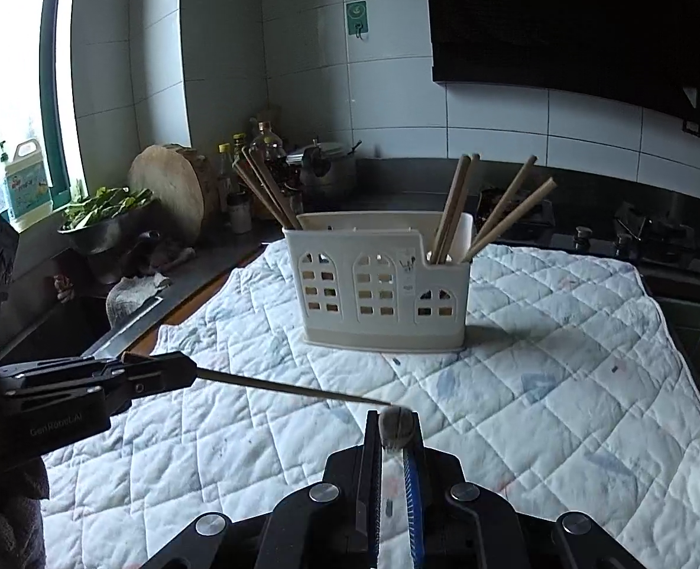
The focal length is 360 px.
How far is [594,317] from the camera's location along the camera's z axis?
414 mm

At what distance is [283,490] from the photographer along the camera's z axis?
9.99 inches

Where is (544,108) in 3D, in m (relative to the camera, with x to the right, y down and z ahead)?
(0.585, -0.577, 0.931)

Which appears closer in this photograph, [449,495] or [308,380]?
[449,495]

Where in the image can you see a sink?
(64, 320)

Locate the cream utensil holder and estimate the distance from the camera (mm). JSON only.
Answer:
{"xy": [383, 290], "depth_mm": 372}

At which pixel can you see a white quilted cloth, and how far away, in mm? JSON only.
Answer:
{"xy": [566, 403], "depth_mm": 294}

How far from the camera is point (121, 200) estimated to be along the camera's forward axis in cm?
75.1

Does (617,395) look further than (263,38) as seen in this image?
No

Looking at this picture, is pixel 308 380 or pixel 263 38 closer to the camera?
pixel 308 380

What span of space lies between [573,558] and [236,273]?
0.65 meters

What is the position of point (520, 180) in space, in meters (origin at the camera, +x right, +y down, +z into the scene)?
(0.142, -0.093, 0.278)

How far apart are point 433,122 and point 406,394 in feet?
3.33

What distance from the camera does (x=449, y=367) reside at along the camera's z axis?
14.41 inches

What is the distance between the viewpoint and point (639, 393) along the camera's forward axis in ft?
0.92

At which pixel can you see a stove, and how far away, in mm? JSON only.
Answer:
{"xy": [649, 249], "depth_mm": 676}

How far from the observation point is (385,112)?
113.5cm

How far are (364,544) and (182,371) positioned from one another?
16.0 centimetres

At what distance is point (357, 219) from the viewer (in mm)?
407

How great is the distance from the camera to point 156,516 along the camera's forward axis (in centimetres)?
23.0

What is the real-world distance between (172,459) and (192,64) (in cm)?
105.1
